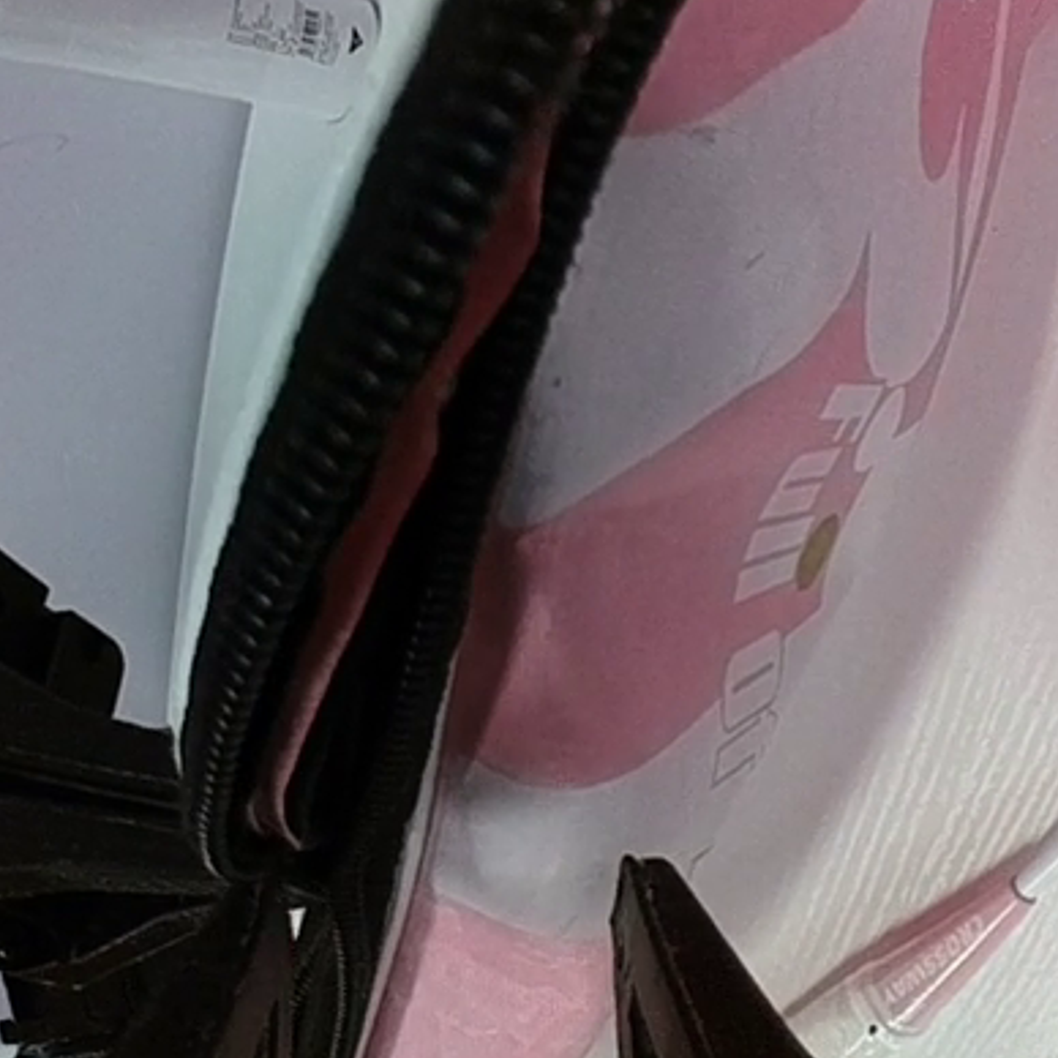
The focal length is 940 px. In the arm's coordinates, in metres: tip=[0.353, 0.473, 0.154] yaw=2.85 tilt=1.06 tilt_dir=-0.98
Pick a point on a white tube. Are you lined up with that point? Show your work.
White tube: at (121, 9)
Spot straight below the gripper: (999, 705)
Gap right in the picture ≈ -0.266 m
Gap up in the picture ≈ 0.267 m
Picture right, in the arm's axes = (cos(yaw), sin(yaw)) = (cos(2.85), sin(2.85)) = (-0.958, 0.287)
Picture up, in the arm's axes = (-sin(yaw), cos(yaw)) = (-0.287, -0.958)
Move = gap right × picture right + gap up × picture up = -0.266 × (-0.958, 0.287) + 0.267 × (-0.287, -0.958) = (0.178, -0.332) m
Goal = tip + move = (0.353, 0.473) + (0.178, -0.332) = (0.531, 0.141) m
Length of the move = √(0.178² + (-0.332)²) = 0.377 m
Lined up (within 0.02 m)? 0.377 ≥ 0.02, so no
